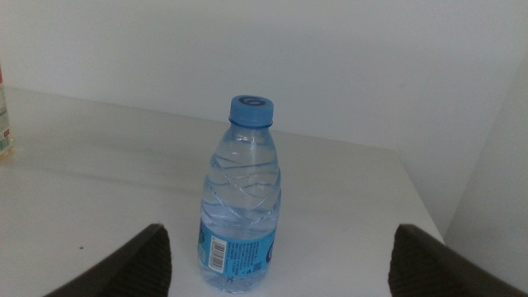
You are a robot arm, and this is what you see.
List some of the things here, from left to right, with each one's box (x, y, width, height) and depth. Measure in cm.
1. bottle with red label: [0, 68, 12, 90], 46.0 cm
2. clear plastic water bottle: [198, 96, 83, 197], 27.6 cm

